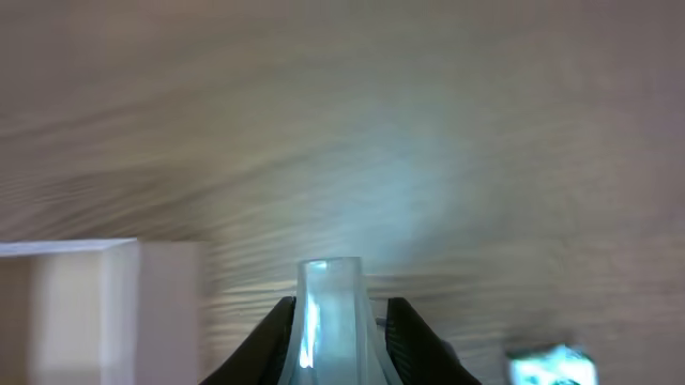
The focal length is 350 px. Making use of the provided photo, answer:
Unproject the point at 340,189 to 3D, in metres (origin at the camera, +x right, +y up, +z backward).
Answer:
(0.001, 0.001, -0.328)

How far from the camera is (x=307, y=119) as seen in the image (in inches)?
13.53

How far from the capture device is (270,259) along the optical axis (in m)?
0.33

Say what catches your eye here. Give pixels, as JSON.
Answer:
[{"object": "clear plastic bottle", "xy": [333, 322]}]

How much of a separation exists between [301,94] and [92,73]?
0.25 metres

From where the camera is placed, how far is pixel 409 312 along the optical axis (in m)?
0.08

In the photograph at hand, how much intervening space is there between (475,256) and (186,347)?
0.27 metres

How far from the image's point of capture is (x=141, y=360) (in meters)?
0.28

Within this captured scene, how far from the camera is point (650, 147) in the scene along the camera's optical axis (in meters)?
0.29

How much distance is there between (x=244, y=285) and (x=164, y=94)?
0.735 feet

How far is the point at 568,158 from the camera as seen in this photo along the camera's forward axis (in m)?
0.30

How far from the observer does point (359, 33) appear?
0.35 m

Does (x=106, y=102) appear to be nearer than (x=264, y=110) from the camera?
No

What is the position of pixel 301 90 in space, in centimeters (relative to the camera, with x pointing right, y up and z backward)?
(-3.8, 10.1, -35.0)

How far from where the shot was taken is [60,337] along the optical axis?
1.155 feet

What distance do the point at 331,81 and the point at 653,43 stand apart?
0.29 metres

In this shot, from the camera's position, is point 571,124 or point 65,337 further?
point 65,337

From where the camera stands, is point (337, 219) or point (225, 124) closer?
point (337, 219)
